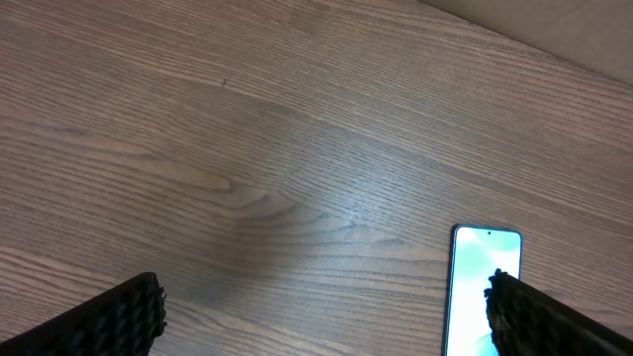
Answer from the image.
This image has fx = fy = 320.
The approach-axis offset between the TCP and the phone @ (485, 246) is 0.20 m.
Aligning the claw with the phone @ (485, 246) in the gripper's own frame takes 0.18 m to the right and 0.14 m down.
